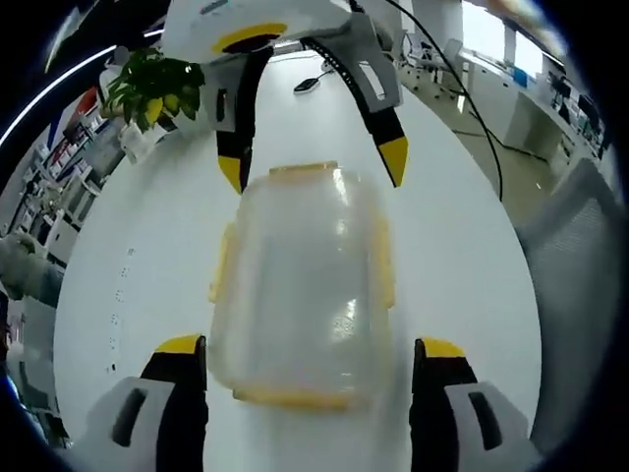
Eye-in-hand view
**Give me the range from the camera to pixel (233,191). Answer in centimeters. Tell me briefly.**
The depth is 28.9 centimeters.

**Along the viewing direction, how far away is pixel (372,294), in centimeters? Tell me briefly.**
18.2 centimeters, roughly.

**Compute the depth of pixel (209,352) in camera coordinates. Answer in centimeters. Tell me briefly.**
I'd estimate 17.4 centimeters.

